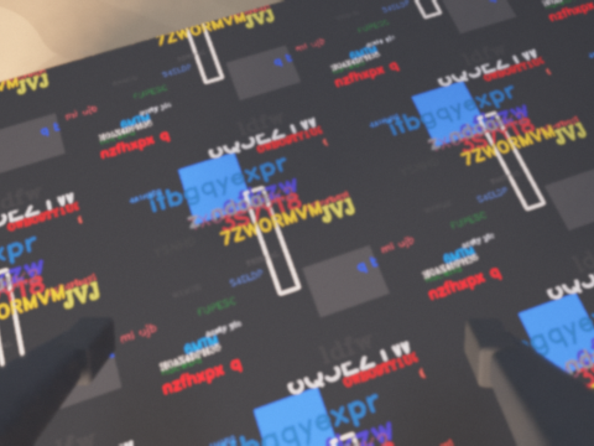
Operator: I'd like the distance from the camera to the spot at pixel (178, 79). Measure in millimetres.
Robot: 231
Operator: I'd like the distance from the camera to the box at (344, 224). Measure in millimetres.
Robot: 207
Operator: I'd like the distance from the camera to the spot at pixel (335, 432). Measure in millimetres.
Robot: 183
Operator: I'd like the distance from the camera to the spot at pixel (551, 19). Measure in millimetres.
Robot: 234
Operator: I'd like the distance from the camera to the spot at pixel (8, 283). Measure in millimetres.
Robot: 205
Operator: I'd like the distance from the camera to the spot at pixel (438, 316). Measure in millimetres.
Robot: 194
